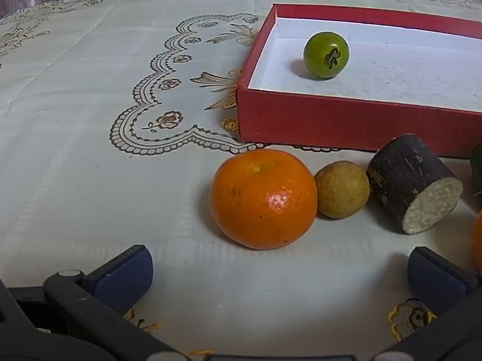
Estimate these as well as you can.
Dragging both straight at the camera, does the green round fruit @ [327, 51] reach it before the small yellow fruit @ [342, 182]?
no
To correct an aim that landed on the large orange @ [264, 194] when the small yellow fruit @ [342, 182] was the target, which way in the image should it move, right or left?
right
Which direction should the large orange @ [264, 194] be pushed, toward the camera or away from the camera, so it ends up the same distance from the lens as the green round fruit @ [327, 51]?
away from the camera
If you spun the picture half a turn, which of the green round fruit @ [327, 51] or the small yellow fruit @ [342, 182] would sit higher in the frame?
the small yellow fruit
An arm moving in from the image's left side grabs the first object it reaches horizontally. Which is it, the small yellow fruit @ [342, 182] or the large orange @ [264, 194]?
the large orange
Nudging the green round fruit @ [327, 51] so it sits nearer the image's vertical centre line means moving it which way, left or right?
left
